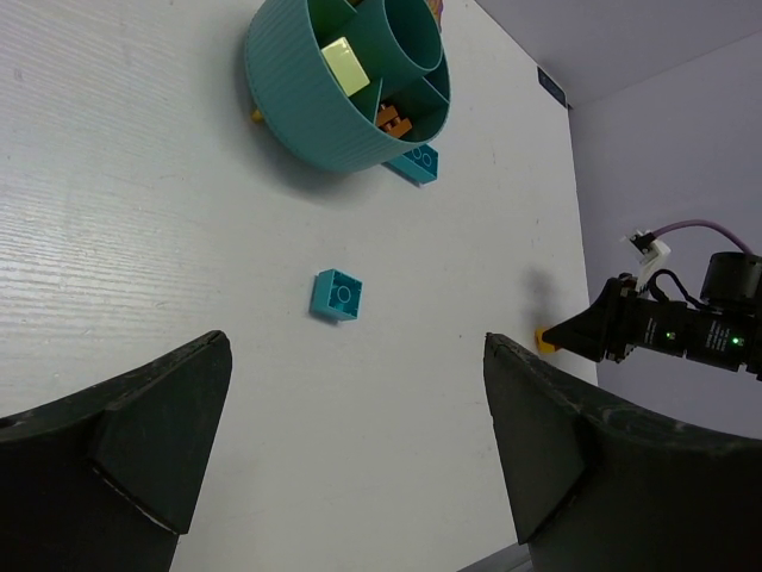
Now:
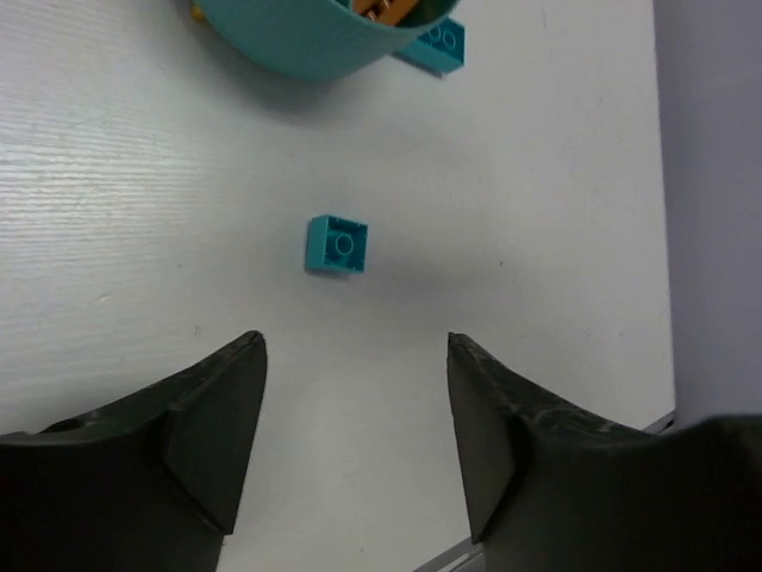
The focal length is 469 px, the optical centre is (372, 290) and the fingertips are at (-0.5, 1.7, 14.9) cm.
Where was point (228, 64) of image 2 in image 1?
[269, 154]
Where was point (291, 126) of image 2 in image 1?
[308, 204]
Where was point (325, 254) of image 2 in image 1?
[330, 298]
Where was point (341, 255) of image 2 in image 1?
[340, 302]
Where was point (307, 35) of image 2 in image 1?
[338, 136]
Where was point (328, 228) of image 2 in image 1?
[333, 279]
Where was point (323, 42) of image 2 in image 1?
[348, 143]
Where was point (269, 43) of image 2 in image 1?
[308, 140]
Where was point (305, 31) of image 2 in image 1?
[337, 134]
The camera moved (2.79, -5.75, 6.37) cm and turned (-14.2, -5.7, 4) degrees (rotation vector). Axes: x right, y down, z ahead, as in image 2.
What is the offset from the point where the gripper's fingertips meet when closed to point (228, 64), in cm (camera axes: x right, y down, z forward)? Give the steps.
Match in image 1: (269, 154)
Lens distortion: small
With the camera's turn undone = (269, 154) rotated by (14.2, 5.7, -4) degrees = (294, 26)
Shift in x = 294 − 228 = 66 px
Pixels from centre = 294 − 372 = -78 px
Depth = (focal length × move right − pixels from centre × move ahead) ÷ shift = (469 × 2.79 − (-78) × 6.37) ÷ 66 = (1308.51 − (-496.86)) ÷ 66 = 1805.37 ÷ 66 = 27.4 cm
Right of the camera = (x − centre x) × depth ÷ focal length = (228 − 372) × 27.4 ÷ 469 = -8.4 cm
Down from the camera = (y − centre y) × depth ÷ focal length = (64 − 290) × 27.4 ÷ 469 = -13.2 cm
Offset = (right, down, depth) − fingertips = (-8.4, -13.2, 27.4) − (-0.5, 1.7, 14.9) = (-7.9, -14.9, 12.5) cm
Between the fingers? no
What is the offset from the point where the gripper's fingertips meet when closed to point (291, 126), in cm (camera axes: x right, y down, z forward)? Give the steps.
Match in image 1: (308, 204)
Lens distortion: small
With the camera's turn undone = (308, 204) rotated by (14.2, 5.7, -4) degrees = (342, 80)
Shift in x = 342 − 291 = 51 px
Pixels from centre = 342 − 372 = -30 px
Depth = (focal length × move right − pixels from centre × move ahead) ÷ shift = (469 × 2.79 − (-30) × 6.37) ÷ 51 = (1308.51 − (-191.1)) ÷ 51 = 1499.61 ÷ 51 = 29.4 cm
Right of the camera = (x − centre x) × depth ÷ focal length = (291 − 372) × 29.4 ÷ 469 = -5.1 cm
Down from the camera = (y − centre y) × depth ÷ focal length = (126 − 290) × 29.4 ÷ 469 = -10.3 cm
Offset = (right, down, depth) − fingertips = (-5.1, -10.3, 29.4) − (-0.5, 1.7, 14.9) = (-4.6, -12.0, 14.5) cm
Between the fingers? no
